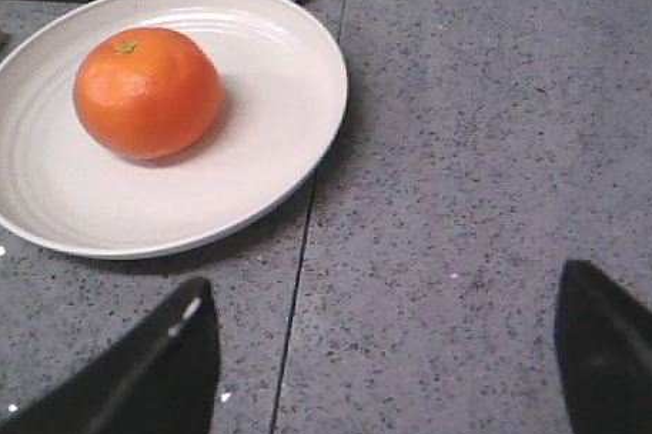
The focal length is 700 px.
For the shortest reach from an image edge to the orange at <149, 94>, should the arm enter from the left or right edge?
left
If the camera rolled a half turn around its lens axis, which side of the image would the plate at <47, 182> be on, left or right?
right
